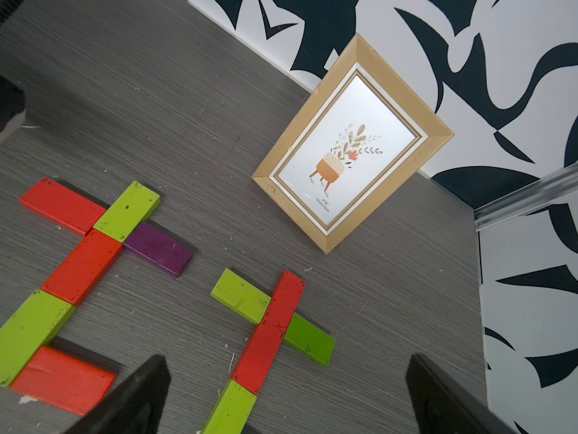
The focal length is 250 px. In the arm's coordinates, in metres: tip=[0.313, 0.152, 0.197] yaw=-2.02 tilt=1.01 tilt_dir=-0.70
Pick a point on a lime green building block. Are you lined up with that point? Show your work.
Lime green building block: at (222, 428)
Where the gripper would land if lowered straight down: (226, 367)
Gap right in the image ≈ 0.002 m
Gap up in the image ≈ -0.043 m
Image right, in the arm's axes = (cos(yaw), sin(yaw)) = (cos(-2.02), sin(-2.02)) = (-0.434, -0.901)
Image up, in the arm's axes = (-sin(yaw), cos(yaw)) = (0.901, -0.434)
Move = gap right × image right + gap up × image up = 0.002 × (-0.434, -0.901) + (-0.043) × (0.901, -0.434) = (-0.040, 0.017) m
Goal = tip + move = (0.313, 0.152) + (-0.040, 0.017) = (0.273, 0.169) m
Length of the move = √((-0.040)² + 0.017²) = 0.043 m
Lined up (within 0.02 m)? 0.043 ≥ 0.02, so no
